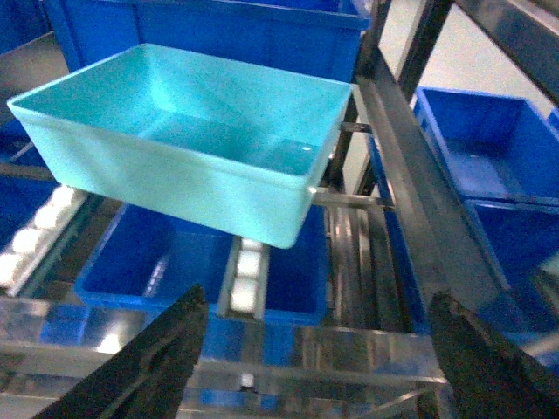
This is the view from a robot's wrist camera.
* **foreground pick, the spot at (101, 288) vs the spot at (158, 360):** The spot at (158, 360)
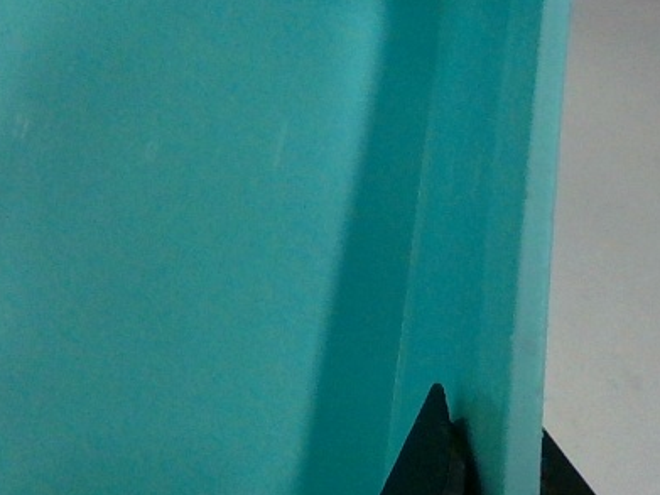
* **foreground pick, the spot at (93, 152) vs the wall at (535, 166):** The wall at (535, 166)
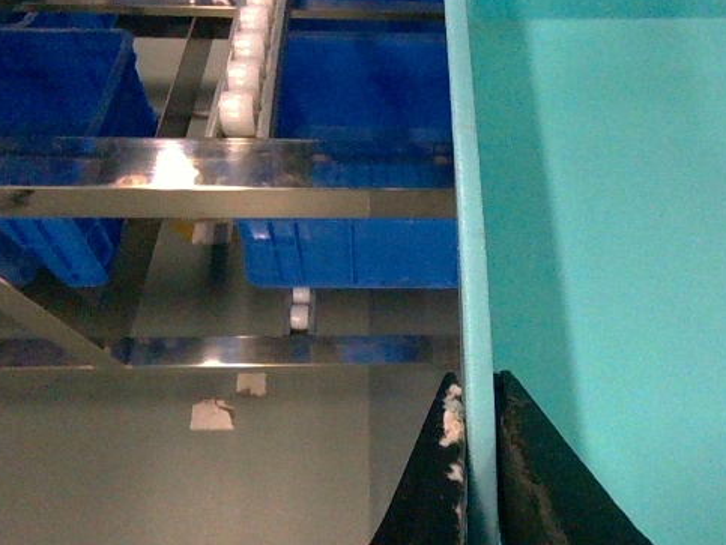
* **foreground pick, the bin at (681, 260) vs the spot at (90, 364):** The bin at (681, 260)
